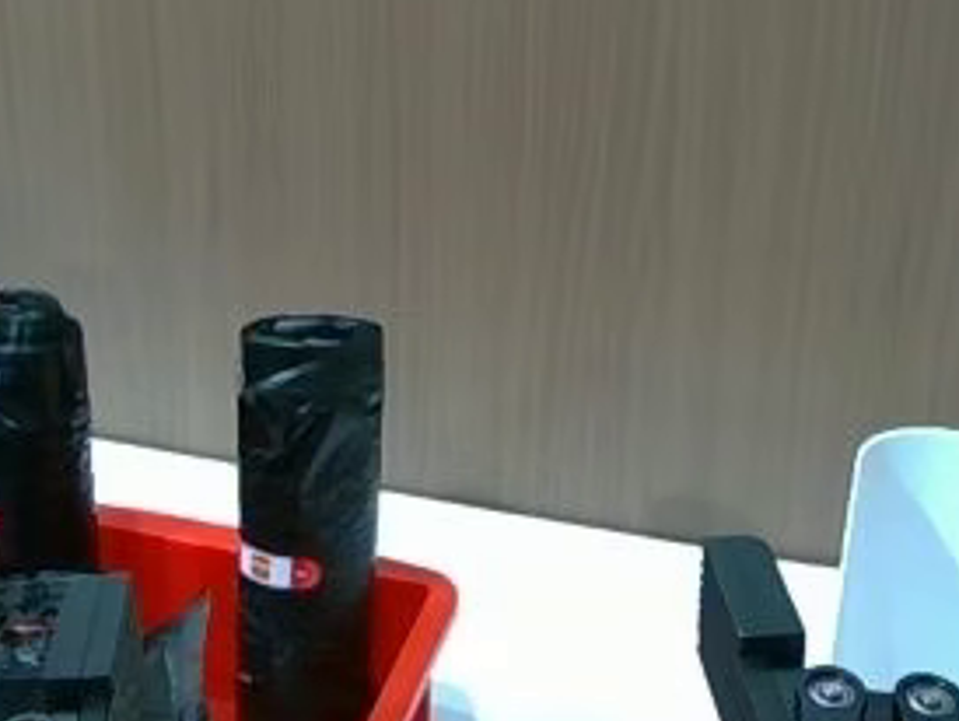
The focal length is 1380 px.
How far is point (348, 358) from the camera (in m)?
0.422
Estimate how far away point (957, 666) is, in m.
0.493
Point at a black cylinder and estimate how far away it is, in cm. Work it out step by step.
Position in the image: (306, 365)
Opposite edges: (243, 565), (369, 570)
Size in the image = sqrt((369 - 243)^2 + (570 - 565)^2) = 126 px
True size: about 4.0 cm
Depth = focal length * true size / size in the image = 1380 * 4.0 / 126 = 43.8 cm
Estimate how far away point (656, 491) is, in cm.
61.7
